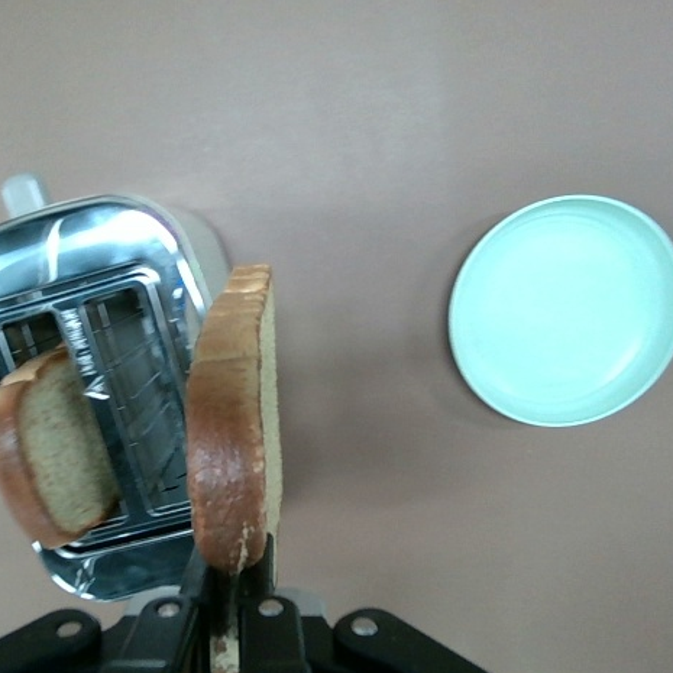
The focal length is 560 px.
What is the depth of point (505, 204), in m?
0.479
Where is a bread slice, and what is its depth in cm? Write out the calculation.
Position in the image: (42, 439)
Endpoints: (15, 371), (79, 535)
Size in the image = sqrt((79 - 15)^2 + (535 - 371)^2) = 176 px
Physical size: about 10.1 cm
Depth = focal length * physical size / size in the image = 560 * 10.1 / 176 = 32.1 cm
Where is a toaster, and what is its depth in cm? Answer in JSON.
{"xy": [107, 277], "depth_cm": 31.7}
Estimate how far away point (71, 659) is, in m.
0.104
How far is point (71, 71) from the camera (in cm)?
46.8
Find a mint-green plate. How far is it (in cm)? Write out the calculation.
Position in the image: (570, 298)
Endpoints: (559, 197), (577, 423)
Size in the image = sqrt((577 - 559)^2 + (423 - 197)^2) = 227 px
Physical size: about 19.9 cm
Depth = focal length * physical size / size in the image = 560 * 19.9 / 227 = 49.1 cm
